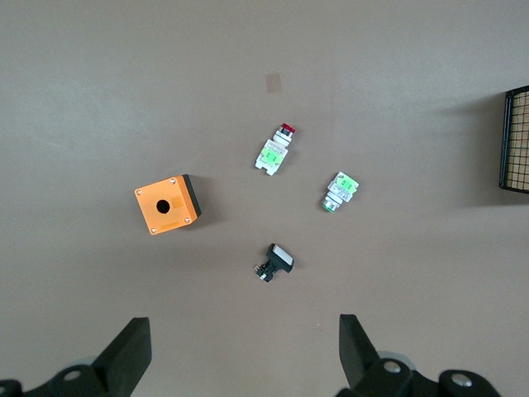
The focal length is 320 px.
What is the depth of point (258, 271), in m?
0.560
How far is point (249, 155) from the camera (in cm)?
53.9
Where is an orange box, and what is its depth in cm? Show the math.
Location: (168, 202)
Opposite edges: (142, 213), (195, 195)
Span in pixels = sqrt((195 - 142)^2 + (213 - 195)^2) = 56 px
Physical span ≈ 8.6 cm
Distance = focal length * physical span / span in pixels = 320 * 8.6 / 56 = 49.1 cm
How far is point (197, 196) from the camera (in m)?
0.555
